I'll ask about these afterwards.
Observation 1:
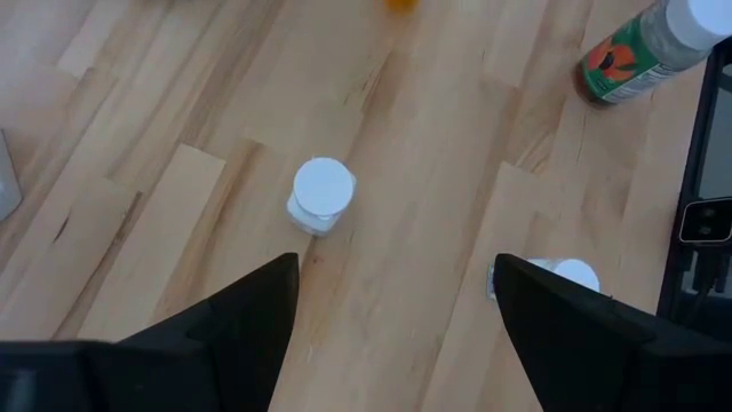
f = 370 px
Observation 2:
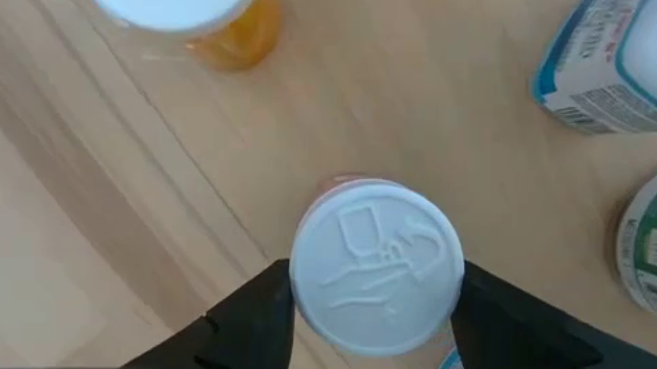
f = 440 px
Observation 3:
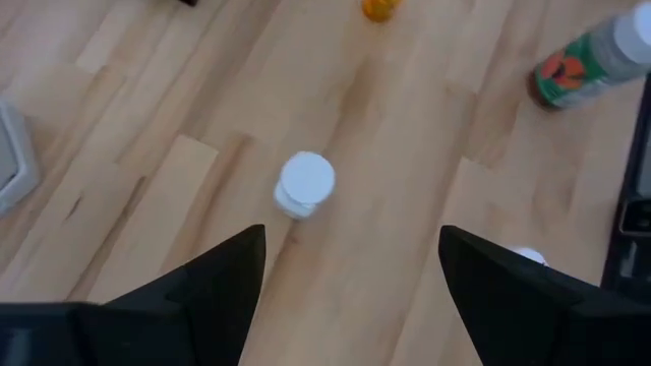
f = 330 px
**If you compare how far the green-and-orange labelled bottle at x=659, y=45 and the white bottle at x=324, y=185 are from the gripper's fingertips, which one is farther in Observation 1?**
the green-and-orange labelled bottle

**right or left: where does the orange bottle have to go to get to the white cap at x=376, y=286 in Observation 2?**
right

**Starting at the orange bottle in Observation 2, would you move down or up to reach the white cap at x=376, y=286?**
down

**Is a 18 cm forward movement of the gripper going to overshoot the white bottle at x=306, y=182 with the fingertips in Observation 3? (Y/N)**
Y

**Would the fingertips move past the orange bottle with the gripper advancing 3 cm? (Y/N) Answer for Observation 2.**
Y

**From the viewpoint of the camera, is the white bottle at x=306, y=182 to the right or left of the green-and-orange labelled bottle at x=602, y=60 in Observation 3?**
left

